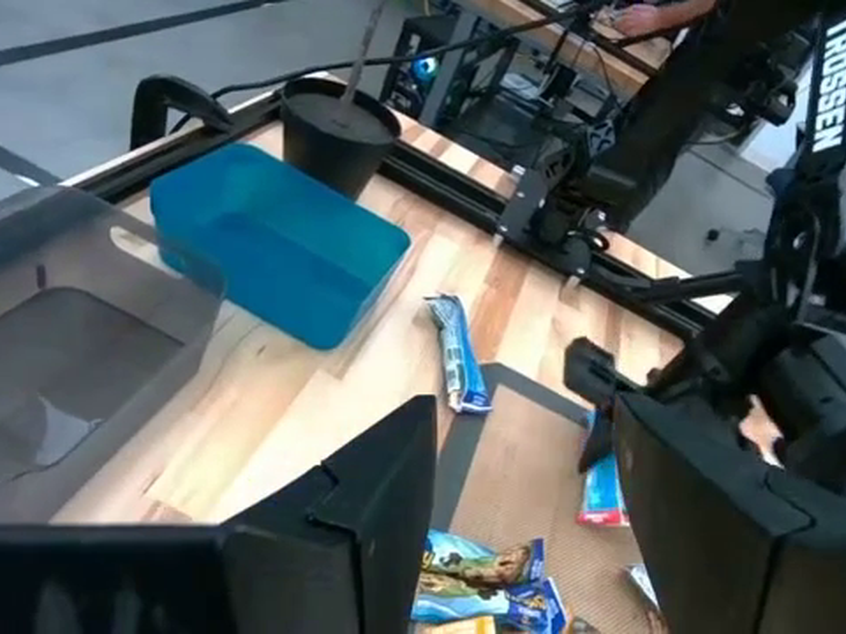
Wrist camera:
[request] How far is the grey bin seen at (34, 368) from where the fingertips are (cm)? Round it.
[reply] 39 centimetres
